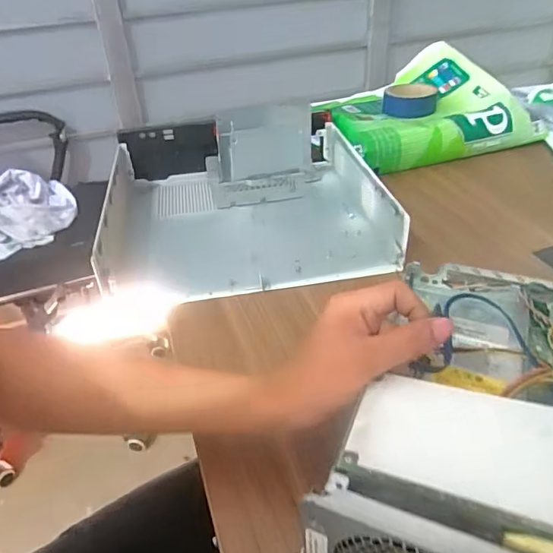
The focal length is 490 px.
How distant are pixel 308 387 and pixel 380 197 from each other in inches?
13.27

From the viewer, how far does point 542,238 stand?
612 millimetres

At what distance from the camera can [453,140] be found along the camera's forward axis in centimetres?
76.5

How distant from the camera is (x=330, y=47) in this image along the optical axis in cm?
141.7

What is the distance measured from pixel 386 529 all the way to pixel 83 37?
123.3 cm

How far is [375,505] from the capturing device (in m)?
0.251

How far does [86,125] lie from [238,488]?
112.5cm

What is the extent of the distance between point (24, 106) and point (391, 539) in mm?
1231

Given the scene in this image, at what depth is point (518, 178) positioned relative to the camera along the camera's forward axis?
74.3 centimetres

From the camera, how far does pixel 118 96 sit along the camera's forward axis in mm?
1231

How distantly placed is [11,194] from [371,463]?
1.096m

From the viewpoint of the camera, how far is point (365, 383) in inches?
12.31

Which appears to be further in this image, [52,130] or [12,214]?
[52,130]

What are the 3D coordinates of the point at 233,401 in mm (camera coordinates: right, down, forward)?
(-29, 85, 333)

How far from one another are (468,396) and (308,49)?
1305mm

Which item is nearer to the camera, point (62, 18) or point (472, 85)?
point (472, 85)

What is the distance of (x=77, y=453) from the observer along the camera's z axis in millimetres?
1161

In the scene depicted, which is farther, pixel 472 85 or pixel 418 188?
pixel 472 85

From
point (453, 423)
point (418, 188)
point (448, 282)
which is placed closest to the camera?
point (453, 423)

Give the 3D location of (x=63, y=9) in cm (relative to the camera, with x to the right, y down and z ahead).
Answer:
(-47.5, -59.5, 109.5)

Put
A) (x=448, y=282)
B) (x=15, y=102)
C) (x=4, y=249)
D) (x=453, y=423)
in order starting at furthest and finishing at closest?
(x=15, y=102), (x=4, y=249), (x=448, y=282), (x=453, y=423)

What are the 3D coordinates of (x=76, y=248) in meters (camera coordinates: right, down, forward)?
(-0.428, -0.059, 1.051)

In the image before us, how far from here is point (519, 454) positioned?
0.875ft
